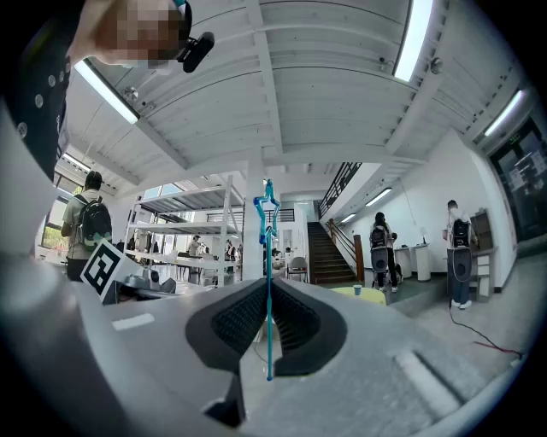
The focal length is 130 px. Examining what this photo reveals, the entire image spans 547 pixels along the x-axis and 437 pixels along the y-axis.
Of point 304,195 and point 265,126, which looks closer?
point 265,126

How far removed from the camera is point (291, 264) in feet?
9.414

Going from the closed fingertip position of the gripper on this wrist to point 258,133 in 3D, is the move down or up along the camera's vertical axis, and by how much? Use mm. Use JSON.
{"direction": "up", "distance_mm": 1313}

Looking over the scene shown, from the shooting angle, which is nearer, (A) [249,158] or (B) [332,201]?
(A) [249,158]

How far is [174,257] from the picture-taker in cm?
130.5

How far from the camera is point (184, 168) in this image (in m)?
2.193

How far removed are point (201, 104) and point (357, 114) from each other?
6.850ft

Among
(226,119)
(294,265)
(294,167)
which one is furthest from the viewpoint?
(294,167)

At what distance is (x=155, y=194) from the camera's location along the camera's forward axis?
4968mm

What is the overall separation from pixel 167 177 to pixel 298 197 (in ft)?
25.398

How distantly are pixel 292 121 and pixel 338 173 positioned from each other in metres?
3.671

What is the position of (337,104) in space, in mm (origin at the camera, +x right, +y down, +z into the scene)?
(828, -1424, 1230)

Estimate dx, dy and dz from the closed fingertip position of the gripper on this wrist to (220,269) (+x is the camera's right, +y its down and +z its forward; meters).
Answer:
(-0.459, 0.433, 0.980)

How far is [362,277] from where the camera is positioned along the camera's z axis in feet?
9.186

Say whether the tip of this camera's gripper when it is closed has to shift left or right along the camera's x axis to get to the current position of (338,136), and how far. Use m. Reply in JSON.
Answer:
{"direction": "right", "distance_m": 1.076}

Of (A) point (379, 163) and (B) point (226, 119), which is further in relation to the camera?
(A) point (379, 163)

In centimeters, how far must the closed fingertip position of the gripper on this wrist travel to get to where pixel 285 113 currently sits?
195.2

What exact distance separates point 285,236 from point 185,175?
5629 millimetres

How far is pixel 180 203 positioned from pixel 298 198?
7.922m

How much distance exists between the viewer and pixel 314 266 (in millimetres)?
3160

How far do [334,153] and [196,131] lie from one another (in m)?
2.217

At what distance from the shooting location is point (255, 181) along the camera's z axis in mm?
1831

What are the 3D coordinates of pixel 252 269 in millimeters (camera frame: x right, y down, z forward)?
(-232, 634, 1465)

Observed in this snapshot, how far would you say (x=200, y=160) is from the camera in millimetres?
2227

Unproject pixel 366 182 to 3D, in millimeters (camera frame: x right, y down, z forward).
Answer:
(2158, -781, 2524)

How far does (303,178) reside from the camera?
834.4 centimetres

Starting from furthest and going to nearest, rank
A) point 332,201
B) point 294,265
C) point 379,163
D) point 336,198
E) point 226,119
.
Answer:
point 332,201
point 336,198
point 294,265
point 379,163
point 226,119
